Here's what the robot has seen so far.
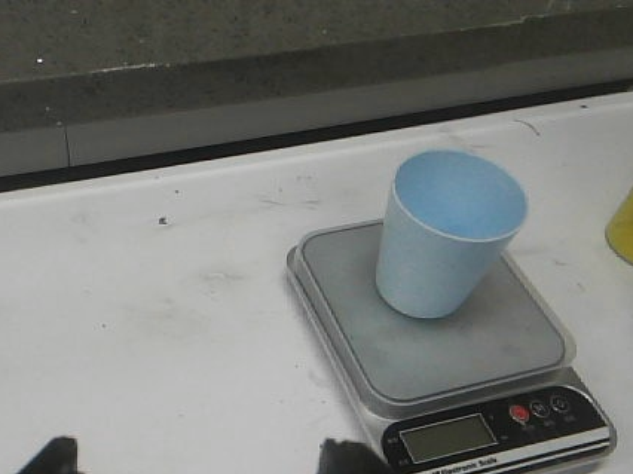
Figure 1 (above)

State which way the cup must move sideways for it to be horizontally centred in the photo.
Left
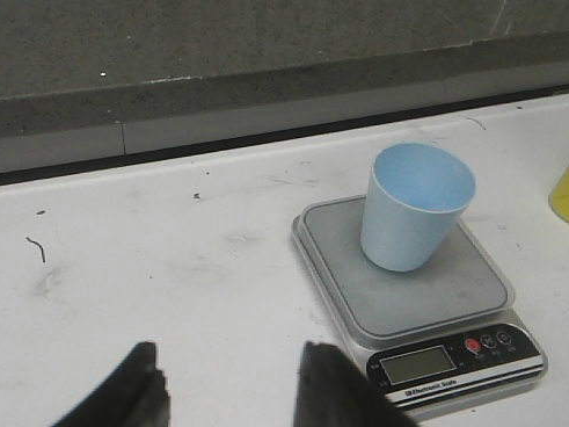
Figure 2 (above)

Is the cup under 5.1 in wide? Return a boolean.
True
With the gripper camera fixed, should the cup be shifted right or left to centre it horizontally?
Left
